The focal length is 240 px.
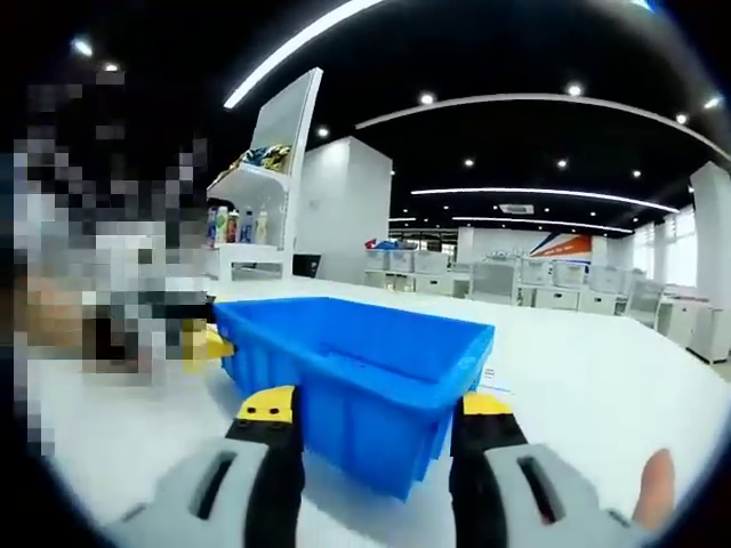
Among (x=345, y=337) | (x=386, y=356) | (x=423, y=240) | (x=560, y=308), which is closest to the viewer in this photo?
(x=386, y=356)

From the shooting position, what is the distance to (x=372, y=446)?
0.277ft

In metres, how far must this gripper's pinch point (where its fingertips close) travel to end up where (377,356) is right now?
0.129

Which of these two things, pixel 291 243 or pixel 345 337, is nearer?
pixel 345 337

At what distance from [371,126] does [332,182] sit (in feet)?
3.906

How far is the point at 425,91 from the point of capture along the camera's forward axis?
219.6 centimetres

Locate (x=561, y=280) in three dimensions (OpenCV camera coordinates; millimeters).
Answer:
(1599, 49, 1658)

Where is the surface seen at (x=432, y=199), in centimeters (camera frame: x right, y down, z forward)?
(128.0, -177.8, 538.5)

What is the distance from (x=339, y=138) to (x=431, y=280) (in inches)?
93.50

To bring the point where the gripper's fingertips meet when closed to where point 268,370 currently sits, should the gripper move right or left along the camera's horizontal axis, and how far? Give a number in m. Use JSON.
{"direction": "left", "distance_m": 0.078}

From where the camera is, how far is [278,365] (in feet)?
0.398

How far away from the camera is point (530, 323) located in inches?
19.68

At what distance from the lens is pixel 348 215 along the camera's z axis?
2.933 m

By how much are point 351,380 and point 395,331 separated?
153 millimetres

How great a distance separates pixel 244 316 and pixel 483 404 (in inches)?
9.09

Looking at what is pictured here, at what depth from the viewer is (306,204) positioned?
10.089ft

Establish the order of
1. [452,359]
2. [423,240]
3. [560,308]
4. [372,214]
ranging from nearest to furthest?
[452,359] → [560,308] → [372,214] → [423,240]

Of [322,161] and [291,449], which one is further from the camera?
[322,161]

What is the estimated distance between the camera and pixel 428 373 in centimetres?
21.3

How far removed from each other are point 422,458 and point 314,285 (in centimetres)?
95.1

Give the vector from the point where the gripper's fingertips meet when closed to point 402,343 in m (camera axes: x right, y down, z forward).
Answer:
(0.013, 0.013, 0.106)

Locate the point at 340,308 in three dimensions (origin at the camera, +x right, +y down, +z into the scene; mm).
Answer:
(-47, 44, 303)

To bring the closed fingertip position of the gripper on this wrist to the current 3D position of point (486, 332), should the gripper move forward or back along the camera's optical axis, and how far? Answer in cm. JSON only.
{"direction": "forward", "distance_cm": 4.5}

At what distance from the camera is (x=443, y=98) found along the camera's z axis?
2102mm

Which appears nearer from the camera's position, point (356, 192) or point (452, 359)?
point (452, 359)

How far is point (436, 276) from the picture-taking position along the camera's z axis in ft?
7.634

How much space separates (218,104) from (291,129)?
2.380 meters
